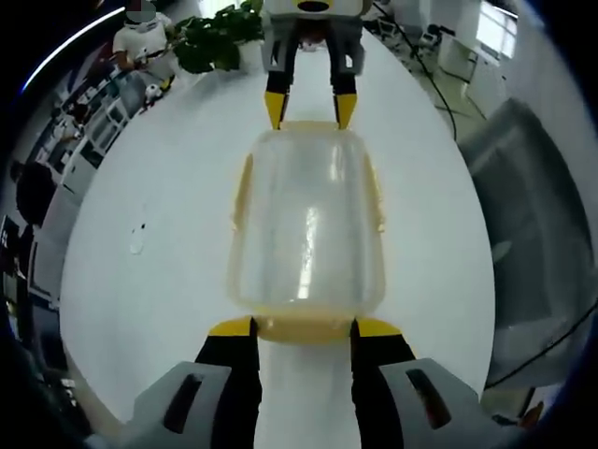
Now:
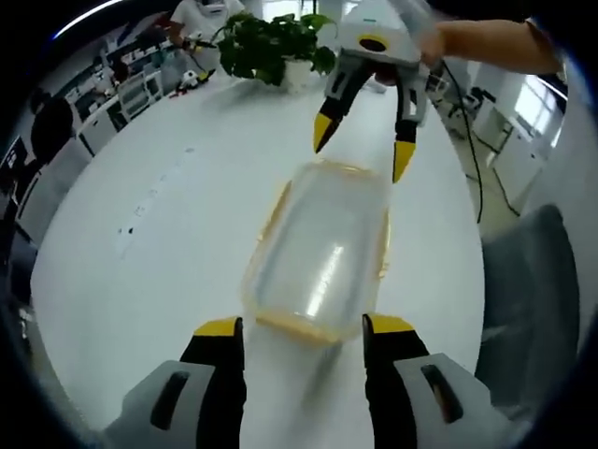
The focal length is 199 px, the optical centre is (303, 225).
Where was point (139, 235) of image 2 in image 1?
[149, 228]
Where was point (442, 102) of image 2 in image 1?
[401, 45]
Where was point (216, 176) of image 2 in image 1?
[205, 156]
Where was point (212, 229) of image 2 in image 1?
[213, 196]
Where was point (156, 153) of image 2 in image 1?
[144, 160]
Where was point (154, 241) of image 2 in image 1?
[164, 227]
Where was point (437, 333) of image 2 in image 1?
[440, 233]
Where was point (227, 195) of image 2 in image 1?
[219, 167]
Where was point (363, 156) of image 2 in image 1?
[329, 105]
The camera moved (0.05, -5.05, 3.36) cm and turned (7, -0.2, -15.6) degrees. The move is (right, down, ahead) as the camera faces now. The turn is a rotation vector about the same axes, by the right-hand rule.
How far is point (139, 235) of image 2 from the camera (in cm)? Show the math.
In image 1: (149, 228)
Lens distortion: too large to triangulate
Depth by eye ≈ 24.0 cm
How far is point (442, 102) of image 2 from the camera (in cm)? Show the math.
In image 1: (401, 45)
Lens distortion: too large to triangulate
Depth by eye ≈ 207.4 cm
